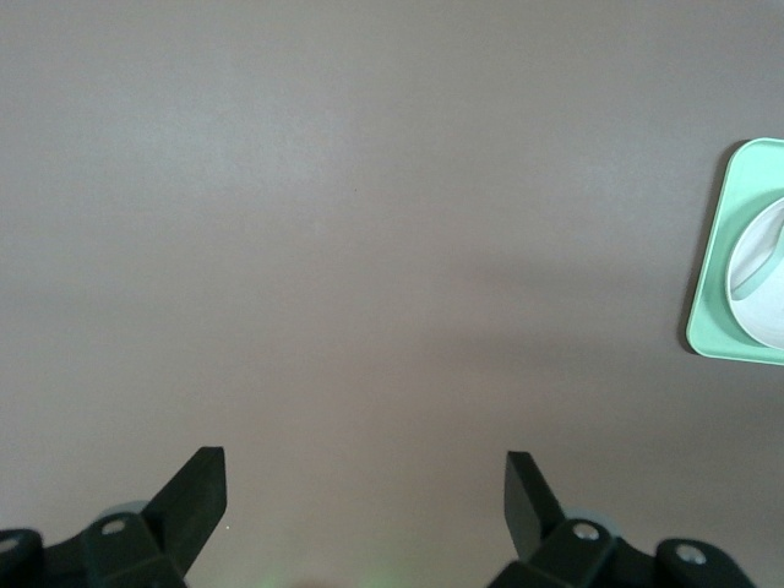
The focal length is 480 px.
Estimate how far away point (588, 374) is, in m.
0.612
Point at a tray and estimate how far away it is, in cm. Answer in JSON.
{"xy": [752, 189], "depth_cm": 55.9}
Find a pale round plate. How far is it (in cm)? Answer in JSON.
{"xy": [755, 260], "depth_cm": 56.3}
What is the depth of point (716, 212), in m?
0.568
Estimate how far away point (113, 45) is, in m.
0.532
